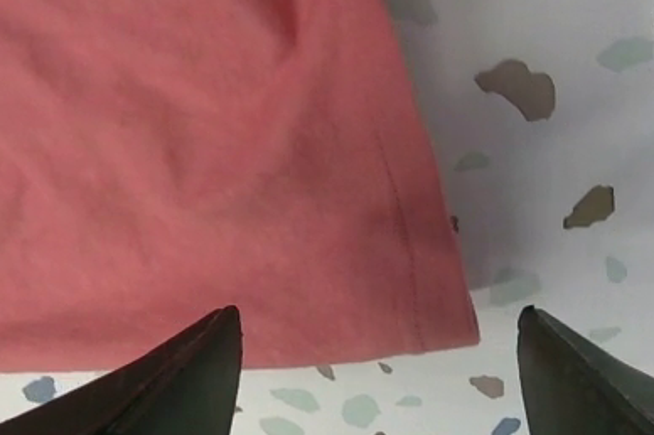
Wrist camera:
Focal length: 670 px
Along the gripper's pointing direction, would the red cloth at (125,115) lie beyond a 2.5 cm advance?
Yes
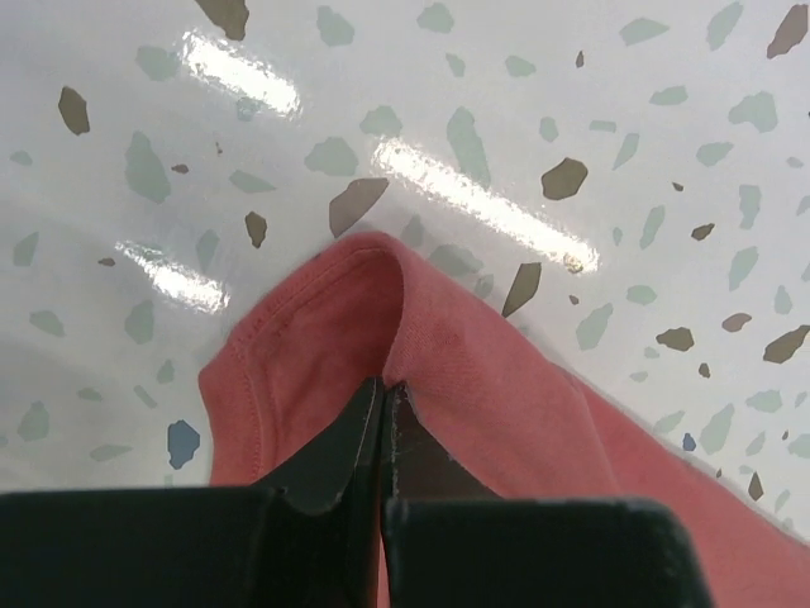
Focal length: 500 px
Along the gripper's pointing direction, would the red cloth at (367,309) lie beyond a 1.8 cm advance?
Yes
